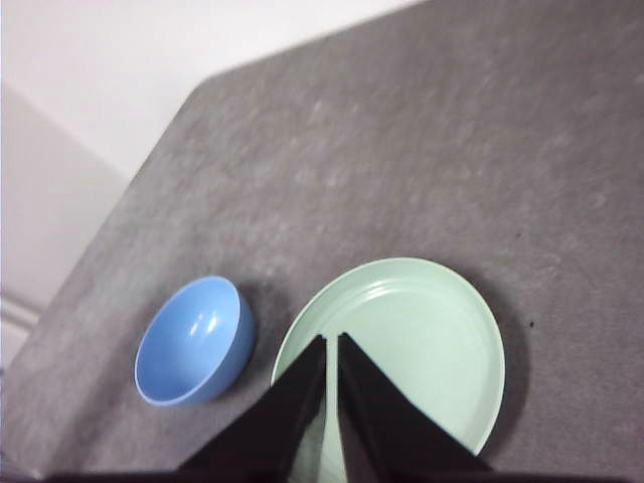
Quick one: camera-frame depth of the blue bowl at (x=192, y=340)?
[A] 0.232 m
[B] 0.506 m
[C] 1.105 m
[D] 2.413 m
B
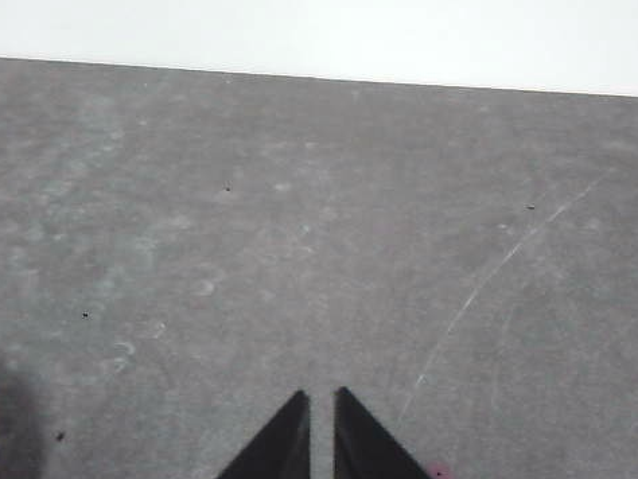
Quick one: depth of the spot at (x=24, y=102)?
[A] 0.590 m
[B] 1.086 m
A
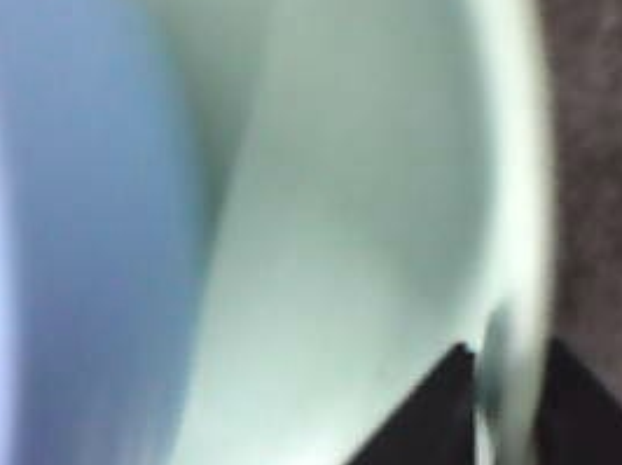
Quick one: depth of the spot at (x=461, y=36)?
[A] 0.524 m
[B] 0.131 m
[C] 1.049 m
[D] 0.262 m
B
